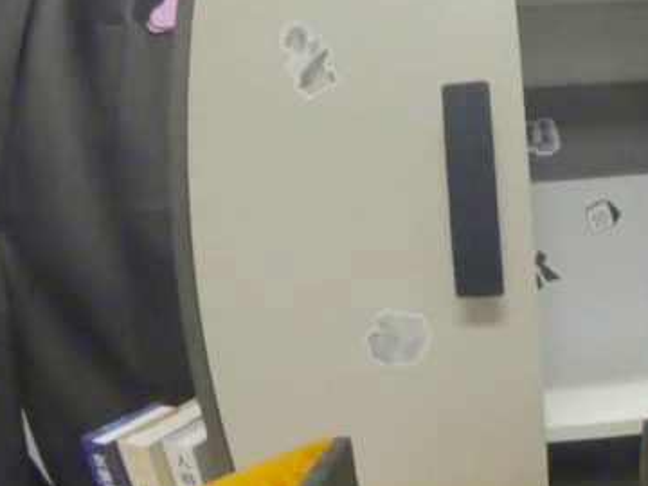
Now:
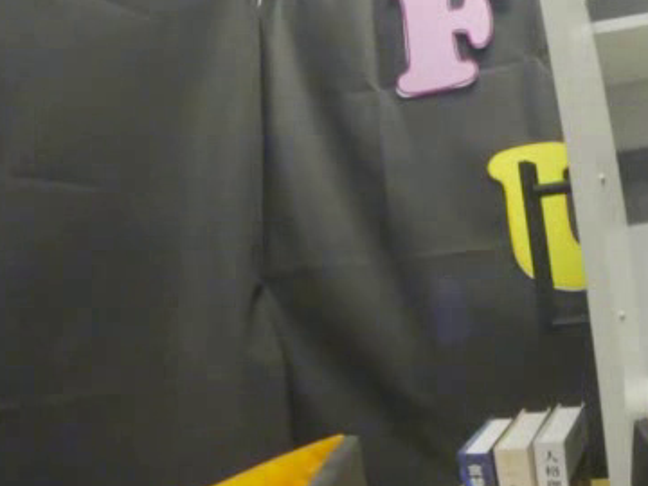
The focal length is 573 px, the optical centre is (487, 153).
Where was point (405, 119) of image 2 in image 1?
[150, 56]
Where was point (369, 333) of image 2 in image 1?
[93, 290]
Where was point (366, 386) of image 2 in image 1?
[93, 348]
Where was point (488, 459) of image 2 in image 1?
[112, 451]
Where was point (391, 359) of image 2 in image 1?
[113, 319]
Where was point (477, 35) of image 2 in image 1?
out of view
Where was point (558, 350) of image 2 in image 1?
hidden
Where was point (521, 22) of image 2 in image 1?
out of view
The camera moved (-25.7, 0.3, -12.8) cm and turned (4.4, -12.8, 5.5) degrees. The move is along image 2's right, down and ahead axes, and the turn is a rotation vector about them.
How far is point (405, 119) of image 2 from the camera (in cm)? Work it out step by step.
Same point in image 1: (150, 56)
Lens distortion: too large to triangulate
Estimated depth ≈ 119.7 cm
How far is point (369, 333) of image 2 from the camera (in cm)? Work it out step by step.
Same point in image 1: (93, 290)
Lens distortion: too large to triangulate
Estimated depth ≈ 110.7 cm
